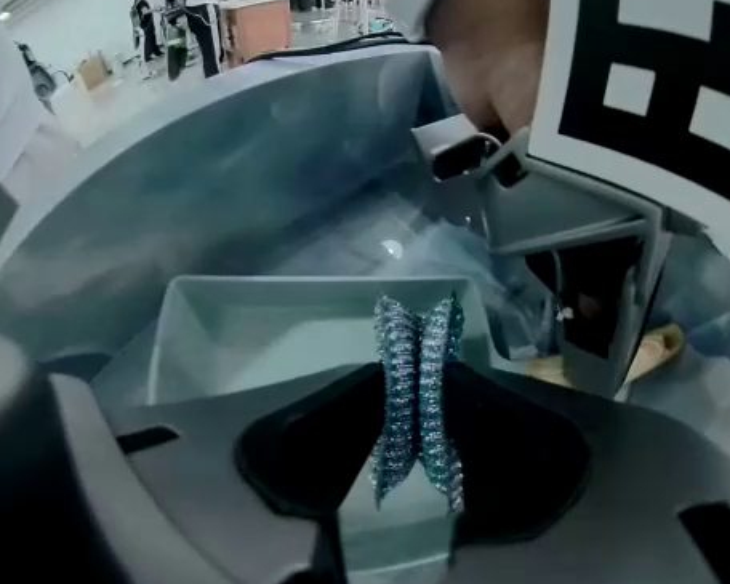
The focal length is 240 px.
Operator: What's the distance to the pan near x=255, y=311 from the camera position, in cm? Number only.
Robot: 17.6
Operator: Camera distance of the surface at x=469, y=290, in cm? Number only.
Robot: 15.4
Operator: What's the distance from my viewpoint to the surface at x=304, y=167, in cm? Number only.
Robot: 17.2
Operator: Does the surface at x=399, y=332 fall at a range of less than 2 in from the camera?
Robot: No.
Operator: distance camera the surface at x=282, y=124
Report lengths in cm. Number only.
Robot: 13.2
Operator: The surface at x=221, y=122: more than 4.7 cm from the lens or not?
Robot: Yes.
